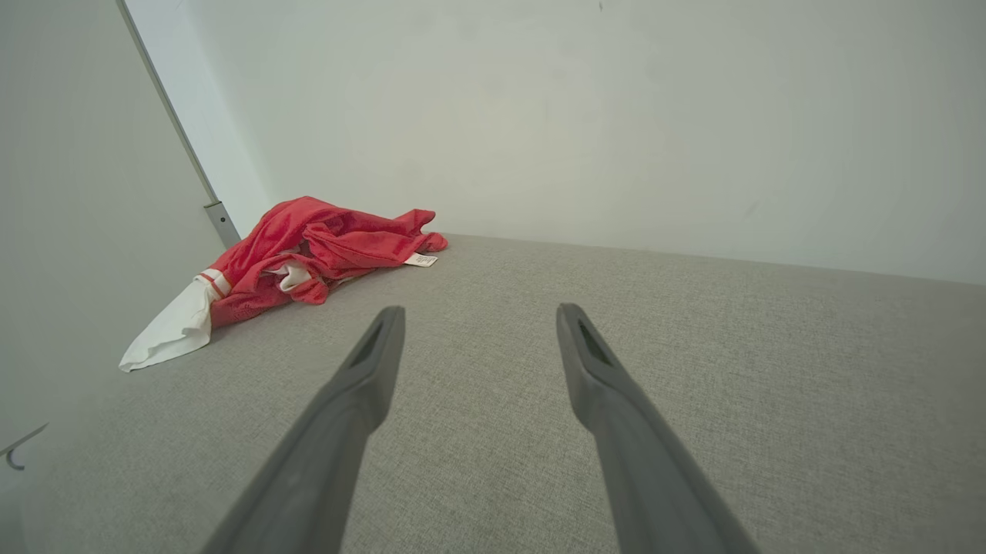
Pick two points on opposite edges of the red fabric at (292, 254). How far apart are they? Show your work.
Real size ≈ 23.5 cm
Edge pixels: (220, 271), (424, 224)
Size in pixels = √((424 - 220)² + (271 - 224)²) = 209 px
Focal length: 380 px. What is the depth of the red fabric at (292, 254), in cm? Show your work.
Distance = focal length × real size / size in pixels = 380 × 23.5 / 209 = 42.7 cm
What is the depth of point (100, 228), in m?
0.792
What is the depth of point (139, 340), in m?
0.397
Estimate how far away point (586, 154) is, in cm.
53.0
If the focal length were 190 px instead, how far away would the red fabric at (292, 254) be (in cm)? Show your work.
Distance = focal length × real size / size in pixels = 190 × 23.5 / 209 = 21.4 cm
